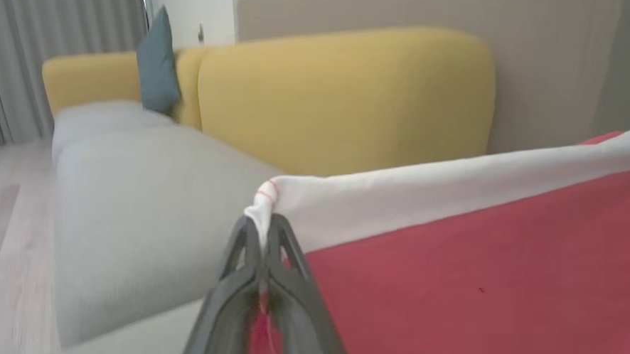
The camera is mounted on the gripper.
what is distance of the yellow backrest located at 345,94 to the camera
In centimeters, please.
Approx. 75.4 centimeters.
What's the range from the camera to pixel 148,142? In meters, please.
Approx. 1.145 meters.
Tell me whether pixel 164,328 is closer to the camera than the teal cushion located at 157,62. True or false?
True.
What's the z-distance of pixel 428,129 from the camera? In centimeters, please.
Approx. 69.4 centimeters.
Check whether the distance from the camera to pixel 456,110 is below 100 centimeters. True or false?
True.
